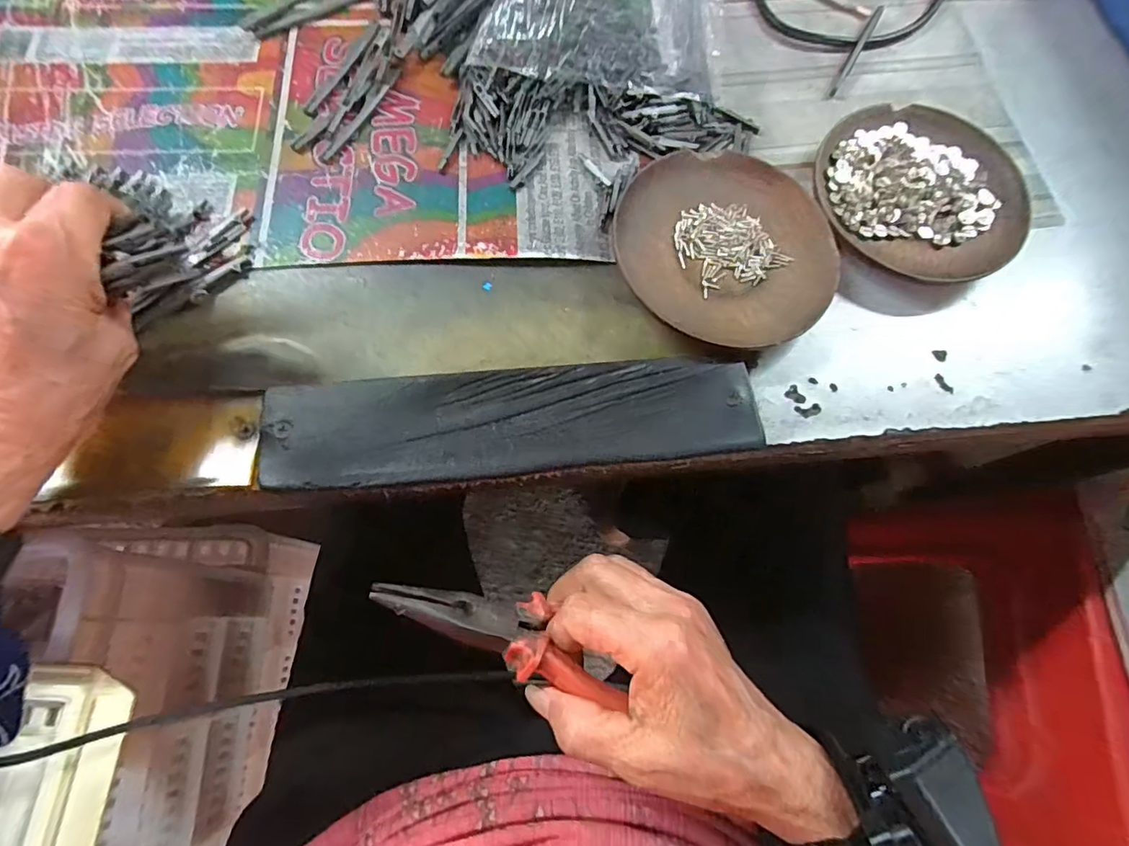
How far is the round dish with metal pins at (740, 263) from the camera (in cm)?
28.3
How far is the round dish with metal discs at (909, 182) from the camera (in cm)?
30.4
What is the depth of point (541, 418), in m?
0.25
